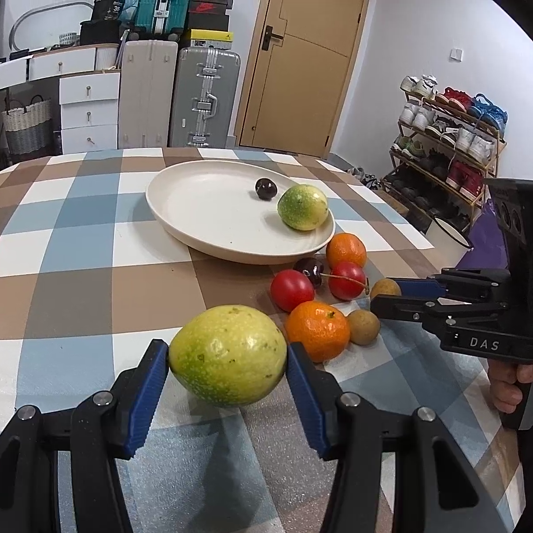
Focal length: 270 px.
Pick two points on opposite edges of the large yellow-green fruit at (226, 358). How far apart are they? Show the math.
Actual span: about 4.7 cm
Edges: (188, 389), (273, 322)
Span in the image = sqrt((273 - 188)^2 + (389 - 322)^2) = 108 px
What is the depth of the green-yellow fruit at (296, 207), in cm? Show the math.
Actual span: about 5.9 cm
Edges: (277, 207), (328, 207)
Span in the image = 328 - 277 = 51 px
Distance = focal length * actual span / span in the image = 270 * 5.9 / 51 = 31.2 cm
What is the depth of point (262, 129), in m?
2.141
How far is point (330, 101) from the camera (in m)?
2.040
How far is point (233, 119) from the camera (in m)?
2.026
